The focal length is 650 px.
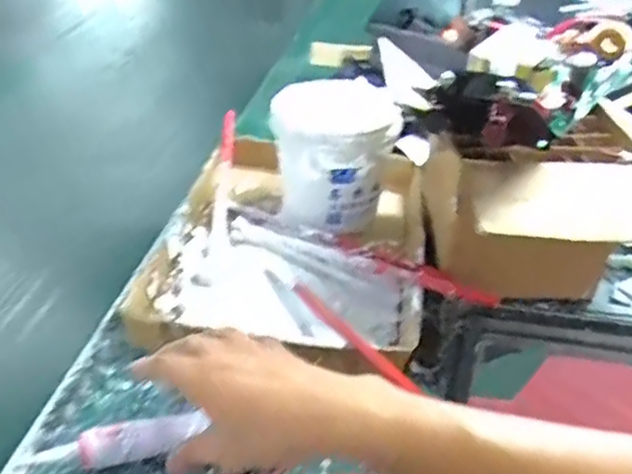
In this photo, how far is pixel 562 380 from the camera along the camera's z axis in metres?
1.00

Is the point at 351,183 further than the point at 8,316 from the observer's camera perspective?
No

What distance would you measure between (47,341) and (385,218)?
1.24 m

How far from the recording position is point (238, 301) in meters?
0.58

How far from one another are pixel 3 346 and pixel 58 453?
1.31 m

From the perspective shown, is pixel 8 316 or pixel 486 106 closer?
pixel 486 106

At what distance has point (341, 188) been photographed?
633mm

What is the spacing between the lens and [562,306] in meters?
0.58

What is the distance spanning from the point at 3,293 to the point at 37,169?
1.043 feet

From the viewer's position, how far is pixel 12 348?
1607mm

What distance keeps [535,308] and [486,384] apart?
0.63 meters

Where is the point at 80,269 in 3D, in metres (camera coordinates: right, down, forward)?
(-0.601, 0.084, 1.646)

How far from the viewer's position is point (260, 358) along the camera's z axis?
38.2 centimetres

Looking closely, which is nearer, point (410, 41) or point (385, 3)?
point (410, 41)

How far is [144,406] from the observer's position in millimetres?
483

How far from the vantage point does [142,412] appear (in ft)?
1.58

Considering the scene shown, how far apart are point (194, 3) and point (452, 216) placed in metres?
1.34

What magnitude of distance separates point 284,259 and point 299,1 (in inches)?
62.28

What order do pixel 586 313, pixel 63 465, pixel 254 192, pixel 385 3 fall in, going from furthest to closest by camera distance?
1. pixel 385 3
2. pixel 254 192
3. pixel 586 313
4. pixel 63 465

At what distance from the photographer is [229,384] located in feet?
1.19

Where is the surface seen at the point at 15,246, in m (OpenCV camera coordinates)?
(-0.742, 0.024, 1.594)

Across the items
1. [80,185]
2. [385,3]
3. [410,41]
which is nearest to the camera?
[410,41]

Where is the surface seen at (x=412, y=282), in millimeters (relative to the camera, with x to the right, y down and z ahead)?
(85, 40, 567)
